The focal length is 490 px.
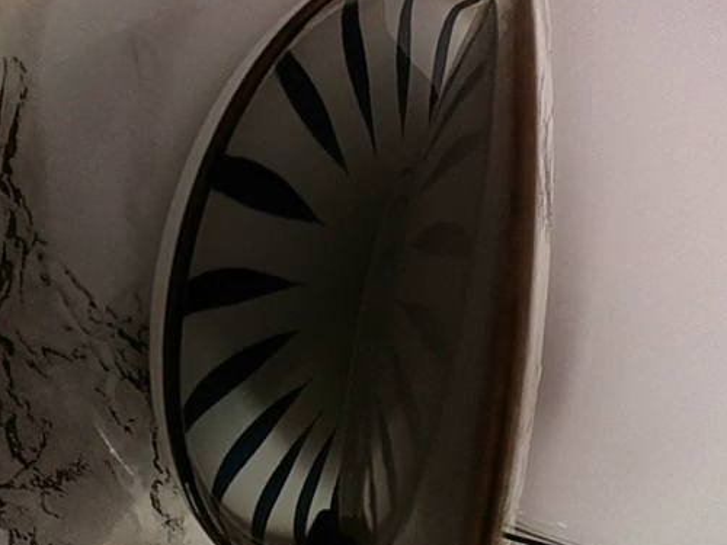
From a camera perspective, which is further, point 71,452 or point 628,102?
point 628,102

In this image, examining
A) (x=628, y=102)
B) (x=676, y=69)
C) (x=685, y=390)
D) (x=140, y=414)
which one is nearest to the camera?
(x=140, y=414)

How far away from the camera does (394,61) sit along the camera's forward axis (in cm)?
12.6

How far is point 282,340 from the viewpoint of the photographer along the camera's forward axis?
0.118 metres

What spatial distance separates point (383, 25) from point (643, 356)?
48.1cm

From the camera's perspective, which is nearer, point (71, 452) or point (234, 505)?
point (71, 452)

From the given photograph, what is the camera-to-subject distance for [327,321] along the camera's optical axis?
0.132 m

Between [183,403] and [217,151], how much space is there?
49 mm

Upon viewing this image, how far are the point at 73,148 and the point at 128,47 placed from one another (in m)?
0.021

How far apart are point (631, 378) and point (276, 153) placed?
0.530 m

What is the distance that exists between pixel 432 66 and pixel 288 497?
0.138 metres

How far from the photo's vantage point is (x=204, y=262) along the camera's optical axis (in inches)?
3.49

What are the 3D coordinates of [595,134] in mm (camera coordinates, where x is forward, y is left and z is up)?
(348, -183, 109)

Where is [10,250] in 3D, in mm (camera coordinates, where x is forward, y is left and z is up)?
(66, 58, 4)

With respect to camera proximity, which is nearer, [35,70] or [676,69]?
[35,70]

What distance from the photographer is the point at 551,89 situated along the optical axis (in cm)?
33.0

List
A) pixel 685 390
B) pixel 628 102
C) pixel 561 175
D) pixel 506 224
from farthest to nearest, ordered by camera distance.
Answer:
pixel 685 390
pixel 561 175
pixel 628 102
pixel 506 224

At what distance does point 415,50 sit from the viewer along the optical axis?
0.132 meters

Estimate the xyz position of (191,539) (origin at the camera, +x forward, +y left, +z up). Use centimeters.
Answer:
(11.5, 4.7, -7.3)

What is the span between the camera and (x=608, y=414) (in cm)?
55.4

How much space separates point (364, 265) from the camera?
0.139 metres

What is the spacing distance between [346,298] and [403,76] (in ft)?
0.213

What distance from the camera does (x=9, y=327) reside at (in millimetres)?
68
